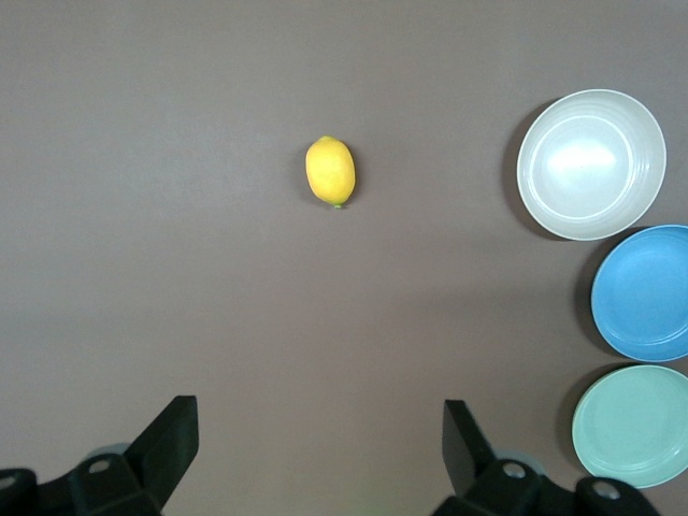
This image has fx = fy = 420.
Are the camera and the spot at pixel (275,353) separated by more than 11 inches? Return JSON. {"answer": true}
Are the camera and the spot at pixel (61,66) separated by more than 30 inches? Return JSON. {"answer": false}
Are the camera and the spot at pixel (513,413) separated by more than 10 inches? Return JSON. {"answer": true}
